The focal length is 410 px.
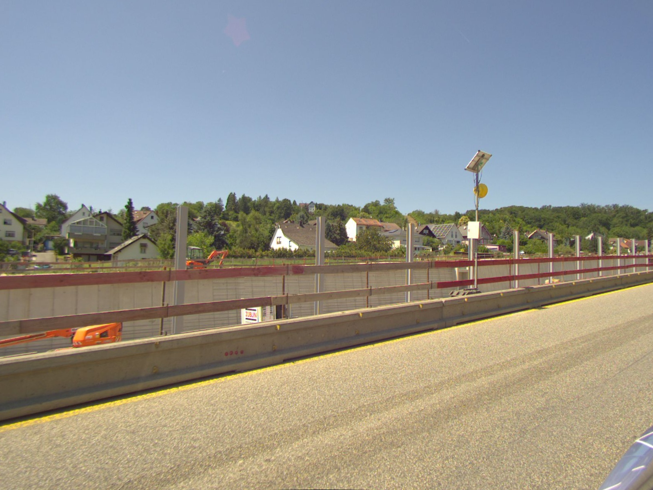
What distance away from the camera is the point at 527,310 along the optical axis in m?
9.47

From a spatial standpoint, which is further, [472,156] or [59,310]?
[59,310]

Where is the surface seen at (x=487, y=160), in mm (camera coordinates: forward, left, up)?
(10008, -3965, 2015)

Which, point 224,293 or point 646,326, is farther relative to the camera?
point 224,293

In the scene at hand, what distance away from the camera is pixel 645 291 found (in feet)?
45.1

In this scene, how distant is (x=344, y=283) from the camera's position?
4361cm

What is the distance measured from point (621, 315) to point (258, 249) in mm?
56519

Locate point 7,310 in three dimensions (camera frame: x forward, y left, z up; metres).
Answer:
(25.28, 19.99, -3.92)

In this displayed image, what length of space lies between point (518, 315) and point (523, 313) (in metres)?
0.28

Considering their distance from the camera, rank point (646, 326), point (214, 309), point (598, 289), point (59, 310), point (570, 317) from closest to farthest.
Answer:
point (646, 326) < point (570, 317) < point (598, 289) < point (59, 310) < point (214, 309)

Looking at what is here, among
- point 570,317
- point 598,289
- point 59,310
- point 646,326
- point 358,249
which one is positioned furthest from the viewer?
point 358,249

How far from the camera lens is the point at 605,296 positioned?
12297 millimetres

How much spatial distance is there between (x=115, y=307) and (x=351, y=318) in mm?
18415

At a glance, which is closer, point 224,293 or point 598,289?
point 598,289

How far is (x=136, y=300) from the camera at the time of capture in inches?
1187

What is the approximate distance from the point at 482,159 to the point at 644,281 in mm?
12165

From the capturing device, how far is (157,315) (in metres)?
30.7

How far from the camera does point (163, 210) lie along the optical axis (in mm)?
79559

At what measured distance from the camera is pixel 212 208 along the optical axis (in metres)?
78.3

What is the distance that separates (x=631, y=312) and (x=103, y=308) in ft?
98.5

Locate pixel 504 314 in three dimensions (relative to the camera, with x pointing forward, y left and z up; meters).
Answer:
(9.00, -3.93, -1.47)

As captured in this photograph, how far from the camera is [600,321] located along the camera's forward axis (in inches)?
323

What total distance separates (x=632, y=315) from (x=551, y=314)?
5.76 ft
